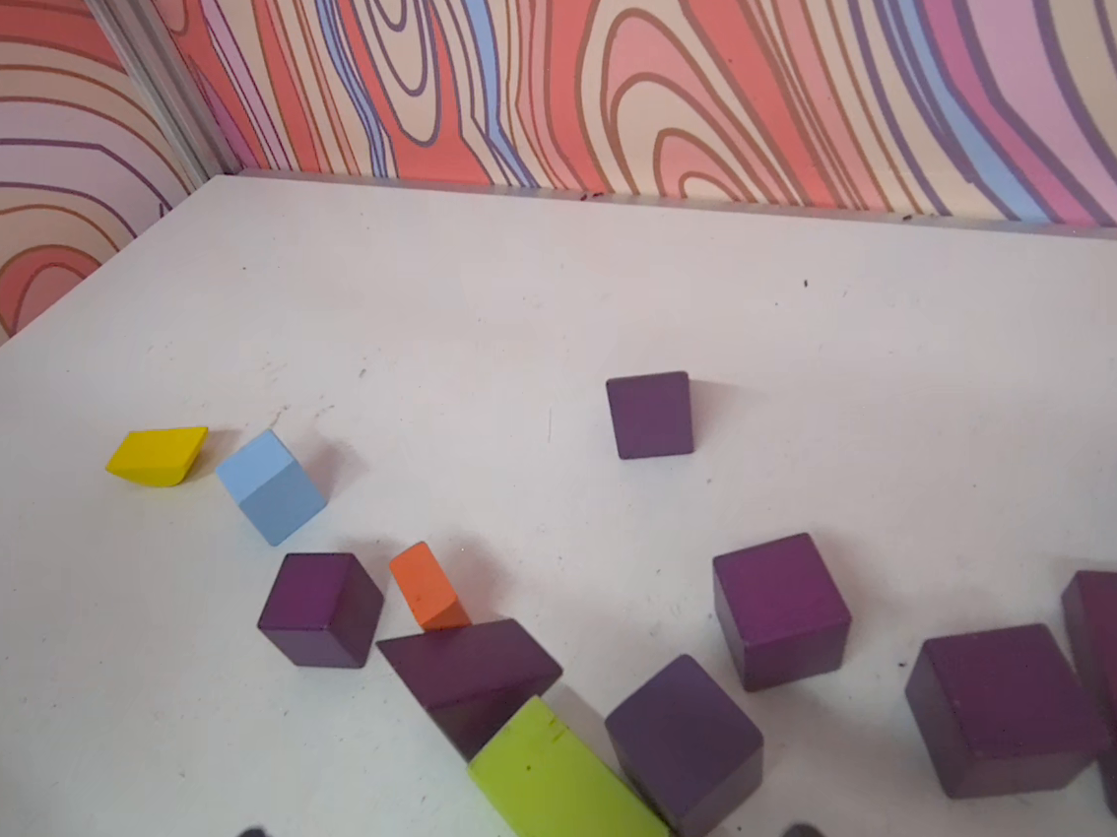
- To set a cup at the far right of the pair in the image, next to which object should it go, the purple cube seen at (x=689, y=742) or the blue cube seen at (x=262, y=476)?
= the purple cube
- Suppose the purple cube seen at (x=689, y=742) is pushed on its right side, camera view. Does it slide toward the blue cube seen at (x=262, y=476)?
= yes
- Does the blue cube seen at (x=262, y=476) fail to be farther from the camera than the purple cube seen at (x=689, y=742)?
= no
